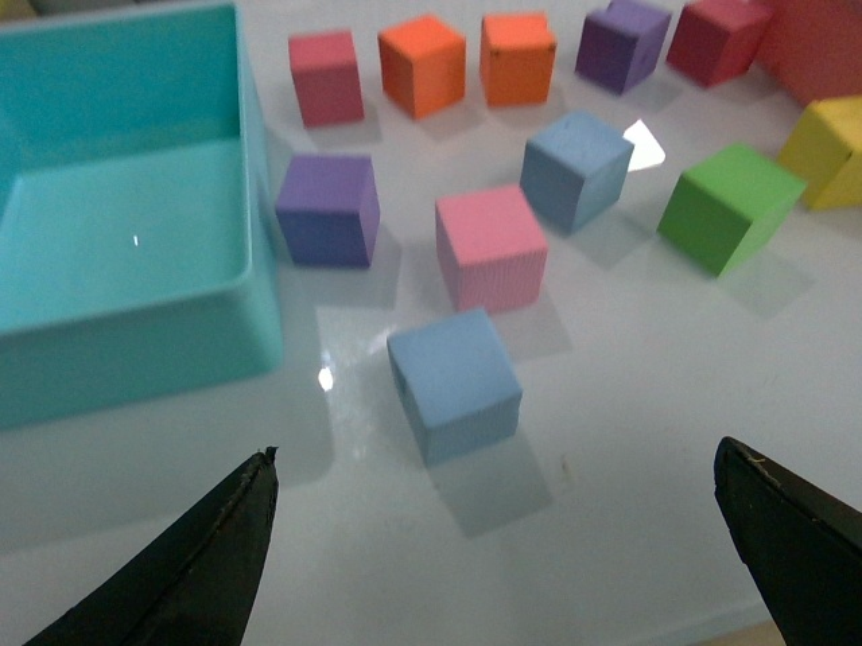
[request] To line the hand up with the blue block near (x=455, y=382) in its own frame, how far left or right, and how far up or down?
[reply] Move 0.5 centimeters to the right and 9.5 centimeters down.
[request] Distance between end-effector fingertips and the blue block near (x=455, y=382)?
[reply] Estimated at 18.0 centimeters.
